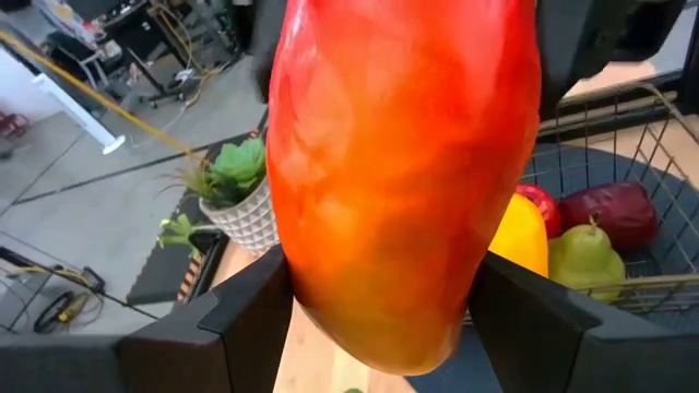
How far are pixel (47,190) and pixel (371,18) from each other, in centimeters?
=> 518.2
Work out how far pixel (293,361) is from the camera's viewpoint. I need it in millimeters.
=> 441
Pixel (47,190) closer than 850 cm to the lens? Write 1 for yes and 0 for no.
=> 1
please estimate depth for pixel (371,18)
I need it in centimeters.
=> 5.8
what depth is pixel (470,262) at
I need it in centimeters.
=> 8.2
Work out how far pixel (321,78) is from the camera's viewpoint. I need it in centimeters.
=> 6.5
